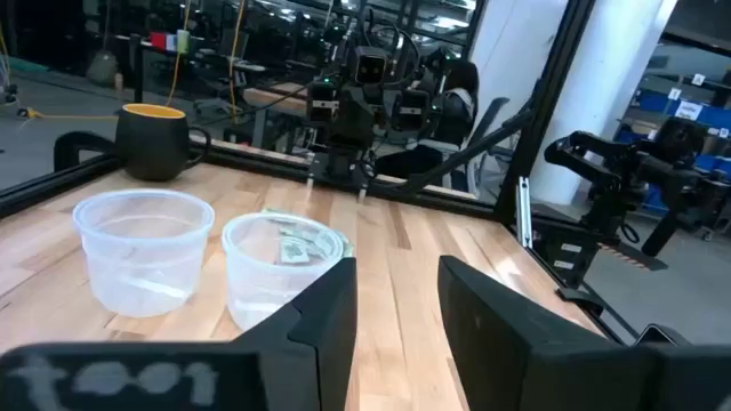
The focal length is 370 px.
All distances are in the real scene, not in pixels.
The estimated distance from pixel <436, 206> to pixel <620, 164> is 36.9 centimetres.
The estimated distance from pixel <639, 192> to pixel <536, 325> is 80.8 centimetres.
The estimated distance from pixel <448, 392> to pixel <699, 29> is 479.3 centimetres.
The estimated depth of pixel <536, 325> from the camera is 6.5 centimetres.
Looking through the camera, pixel <620, 164> is about 72.4 centimetres away.
The distance between the lens and pixel <467, 153> is 72.3 centimetres.
By my estimate, pixel <639, 192> is 70.4 centimetres from the camera.
